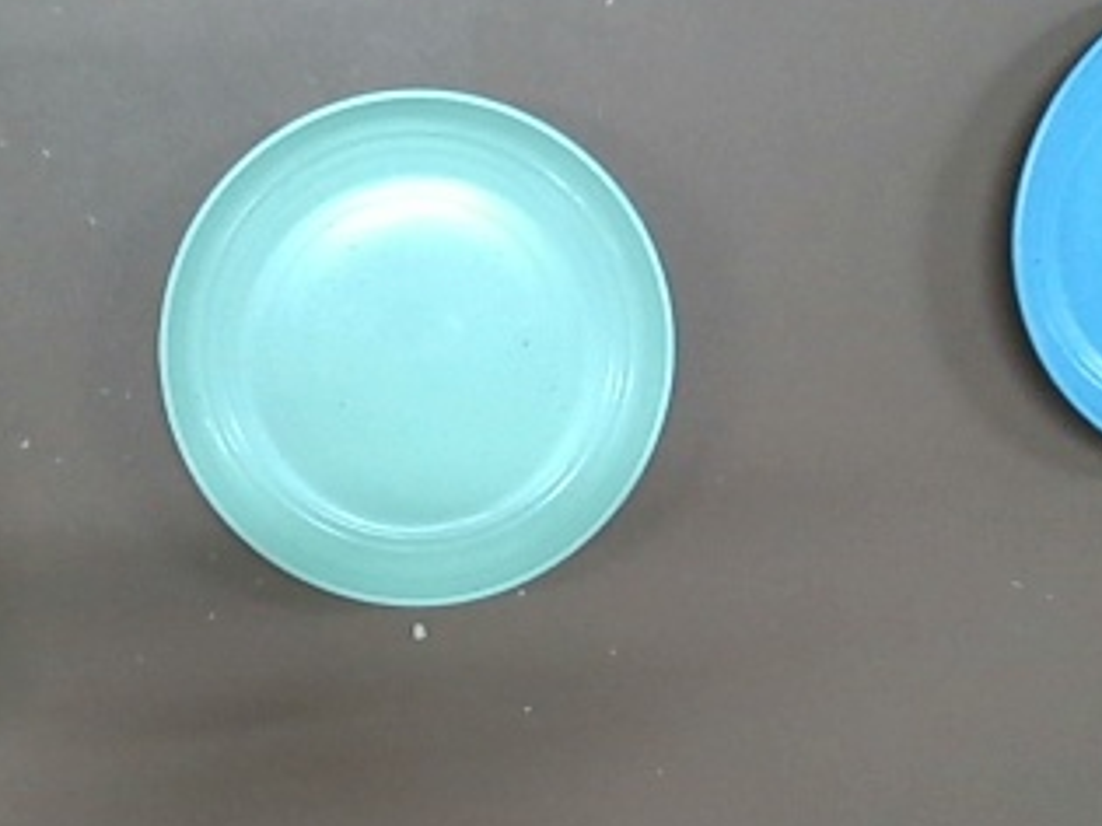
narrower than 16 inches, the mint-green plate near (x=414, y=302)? yep
